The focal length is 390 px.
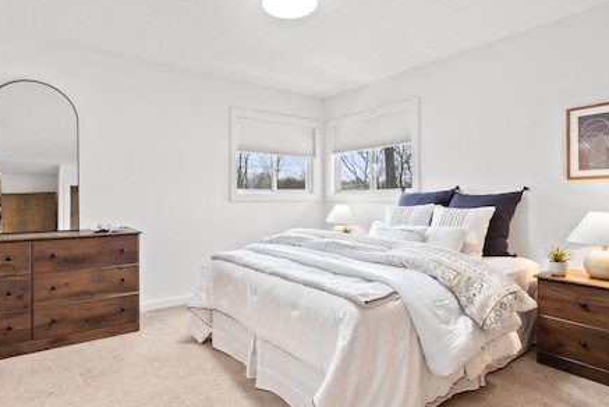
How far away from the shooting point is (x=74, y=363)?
2.45m

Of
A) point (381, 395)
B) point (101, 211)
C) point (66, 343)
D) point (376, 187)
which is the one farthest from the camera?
point (376, 187)

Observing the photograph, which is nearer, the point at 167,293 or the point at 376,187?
the point at 167,293

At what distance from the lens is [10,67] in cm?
294

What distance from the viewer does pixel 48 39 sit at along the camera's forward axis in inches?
122

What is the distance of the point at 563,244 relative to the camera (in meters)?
2.95

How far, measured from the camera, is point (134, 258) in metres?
3.07

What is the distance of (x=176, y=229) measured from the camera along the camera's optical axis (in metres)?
3.82

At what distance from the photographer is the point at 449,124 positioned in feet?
12.1

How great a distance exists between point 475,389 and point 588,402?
55cm

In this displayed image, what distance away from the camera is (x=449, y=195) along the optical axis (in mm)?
3510

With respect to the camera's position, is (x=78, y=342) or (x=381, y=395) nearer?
(x=381, y=395)

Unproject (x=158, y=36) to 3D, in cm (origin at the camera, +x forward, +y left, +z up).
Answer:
(309, 120, 135)

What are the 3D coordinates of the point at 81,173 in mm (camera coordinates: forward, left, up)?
(3261, 1945, 259)

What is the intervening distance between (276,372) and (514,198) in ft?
7.48

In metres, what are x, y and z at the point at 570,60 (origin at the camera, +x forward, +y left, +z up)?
(2.93, -1.90, 1.03)

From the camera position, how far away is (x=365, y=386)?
1628mm

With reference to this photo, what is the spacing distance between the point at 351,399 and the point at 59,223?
2.77 meters

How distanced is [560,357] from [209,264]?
2.34 metres

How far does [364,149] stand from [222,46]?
2.03 meters

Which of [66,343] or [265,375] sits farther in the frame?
[66,343]

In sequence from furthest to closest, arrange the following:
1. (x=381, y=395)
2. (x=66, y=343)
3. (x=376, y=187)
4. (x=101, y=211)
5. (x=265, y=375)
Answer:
(x=376, y=187) → (x=101, y=211) → (x=66, y=343) → (x=265, y=375) → (x=381, y=395)

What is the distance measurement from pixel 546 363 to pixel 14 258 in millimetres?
3567
